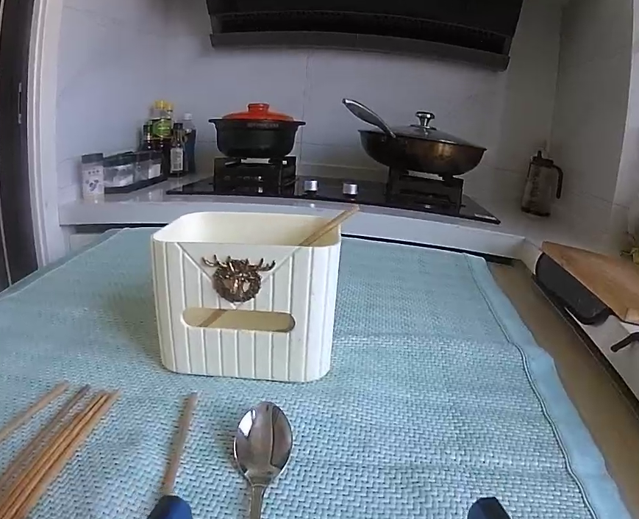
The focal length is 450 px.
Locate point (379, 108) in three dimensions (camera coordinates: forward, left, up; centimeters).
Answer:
(136.8, -18.2, 48.5)

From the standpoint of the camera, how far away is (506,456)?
305 millimetres

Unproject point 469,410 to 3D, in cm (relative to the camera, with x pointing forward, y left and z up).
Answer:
(36.6, -13.3, -12.8)

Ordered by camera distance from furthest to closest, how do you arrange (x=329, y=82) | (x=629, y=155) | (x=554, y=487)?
(x=329, y=82), (x=629, y=155), (x=554, y=487)

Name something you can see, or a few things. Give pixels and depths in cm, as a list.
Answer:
- spoon (254, 517): 23.9 cm

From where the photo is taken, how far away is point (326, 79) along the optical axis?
4.467 ft

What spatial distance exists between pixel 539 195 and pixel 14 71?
1.41 metres

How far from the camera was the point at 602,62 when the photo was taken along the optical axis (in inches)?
36.16

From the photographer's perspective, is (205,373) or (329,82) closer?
(205,373)

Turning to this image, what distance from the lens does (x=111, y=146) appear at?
1161 mm

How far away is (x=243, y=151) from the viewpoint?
3.719 feet

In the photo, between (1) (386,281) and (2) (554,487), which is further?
(1) (386,281)

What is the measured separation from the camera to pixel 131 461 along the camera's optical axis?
0.27 m

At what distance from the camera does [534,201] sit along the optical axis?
1.25 meters

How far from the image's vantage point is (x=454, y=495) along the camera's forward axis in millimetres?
259

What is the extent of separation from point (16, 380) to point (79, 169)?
0.81 metres

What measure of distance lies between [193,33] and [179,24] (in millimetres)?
67

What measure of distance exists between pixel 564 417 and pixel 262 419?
277 mm
